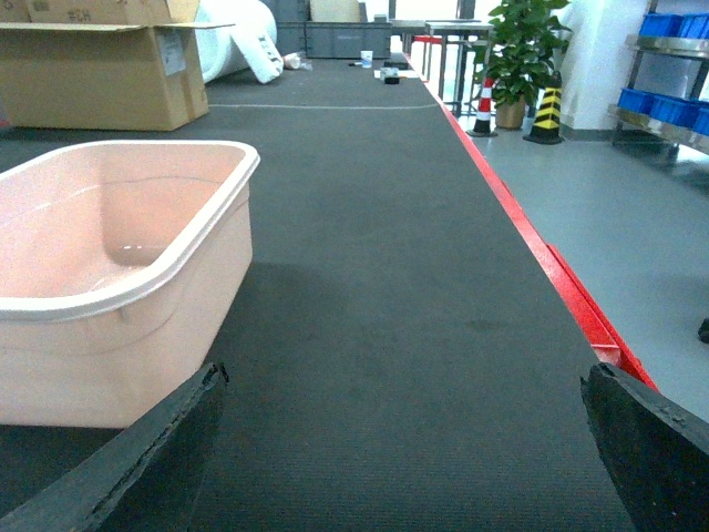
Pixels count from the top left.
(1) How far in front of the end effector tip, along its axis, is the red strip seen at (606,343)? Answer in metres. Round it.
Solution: 0.28 m
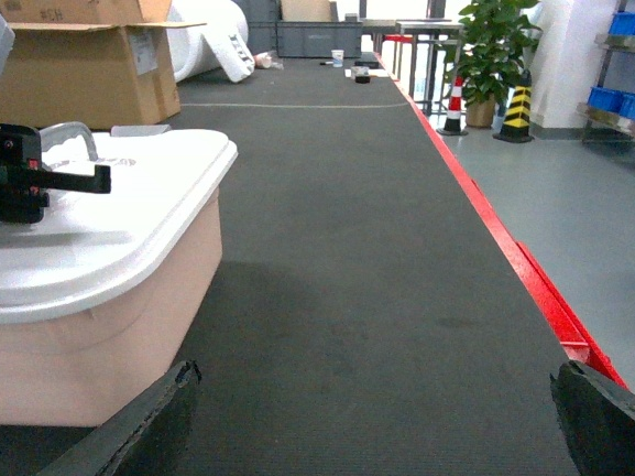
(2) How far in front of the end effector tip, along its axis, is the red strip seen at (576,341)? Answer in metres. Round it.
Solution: 0.28 m
